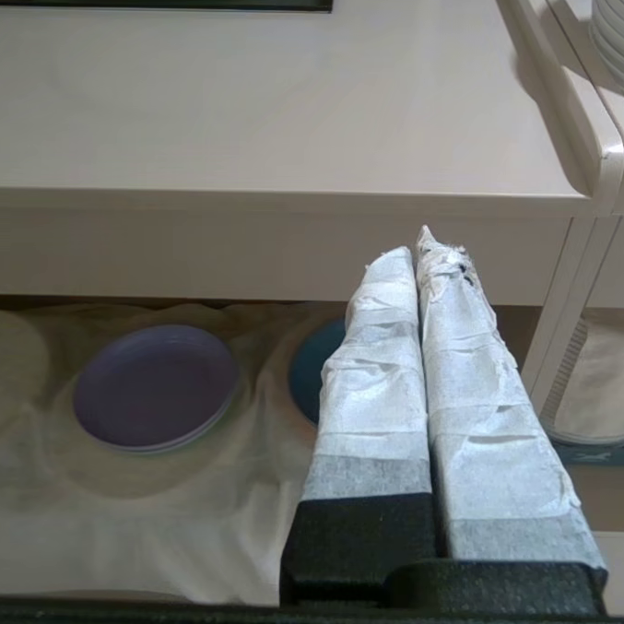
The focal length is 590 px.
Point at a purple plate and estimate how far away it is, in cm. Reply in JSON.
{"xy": [157, 382], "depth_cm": 74.3}
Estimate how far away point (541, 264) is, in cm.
39.1
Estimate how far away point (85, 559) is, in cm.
72.2
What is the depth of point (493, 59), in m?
0.459
